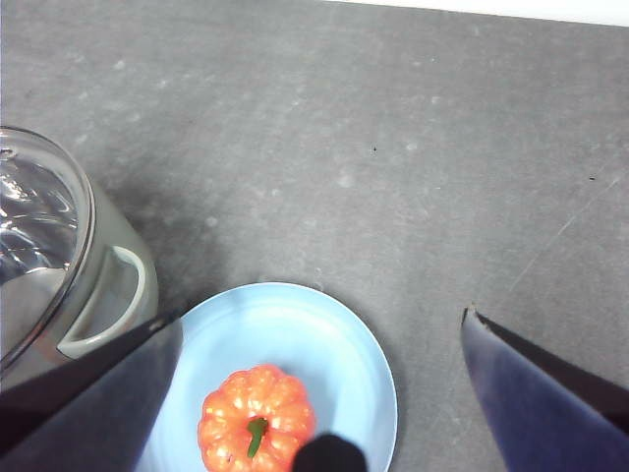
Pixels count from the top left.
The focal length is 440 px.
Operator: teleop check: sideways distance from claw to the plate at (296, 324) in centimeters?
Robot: Just about 2.2 centimeters to the left.
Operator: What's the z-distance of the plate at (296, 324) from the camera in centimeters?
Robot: Estimated at 37.6 centimeters.
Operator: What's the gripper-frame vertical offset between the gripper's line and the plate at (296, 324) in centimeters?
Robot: Moving 13.5 centimeters down aligns it.
